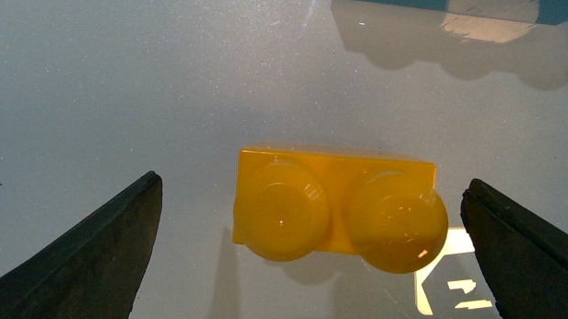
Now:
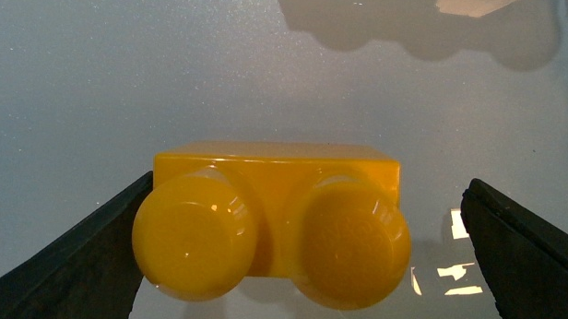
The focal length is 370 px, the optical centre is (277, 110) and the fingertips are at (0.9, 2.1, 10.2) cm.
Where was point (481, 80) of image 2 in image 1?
[508, 97]
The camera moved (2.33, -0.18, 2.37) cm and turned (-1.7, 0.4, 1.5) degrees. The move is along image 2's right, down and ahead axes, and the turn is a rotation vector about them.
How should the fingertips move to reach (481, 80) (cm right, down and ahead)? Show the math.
In image 1: (508, 97)
Lens distortion: small
With the camera's turn undone = (508, 97) rotated by (1.7, -0.4, -1.5) degrees = (504, 80)
Parallax in x = 504 − 481 = 23 px
Pixels from centre = 504 − 277 = 227 px
Depth = (focal length × move right − pixels from centre × move ahead) ÷ parallax = (370 × 2.33 − 227 × 2.37) ÷ 23 = (862.1 − 537.99) ÷ 23 = 324.11 ÷ 23 = 14.1 cm
Right of the camera = (x − centre x) × depth ÷ focal length = (481 − 277) × 14.1 ÷ 370 = 7.8 cm
Down from the camera = (y − centre y) × depth ÷ focal length = (80 − 110) × 14.1 ÷ 370 = -1.1 cm
Offset = (right, down, depth) − fingertips = (7.8, -1.1, 14.1) − (0.9, 2.1, 10.2) = (6.9, -3.2, 3.9) cm
Between the fingers? no
